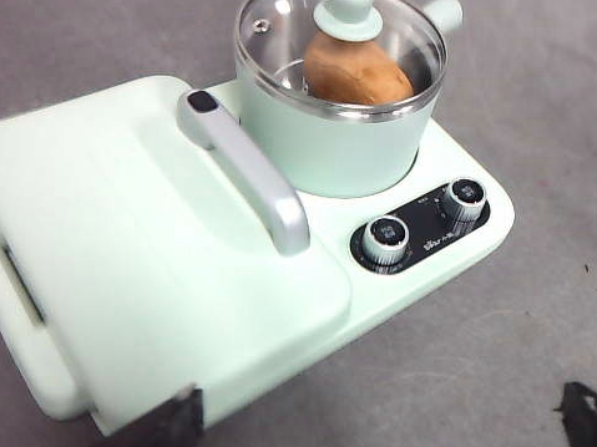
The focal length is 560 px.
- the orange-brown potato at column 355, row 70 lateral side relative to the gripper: left
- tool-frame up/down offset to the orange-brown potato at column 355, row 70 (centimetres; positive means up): 6
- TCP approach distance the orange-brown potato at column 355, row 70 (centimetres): 34
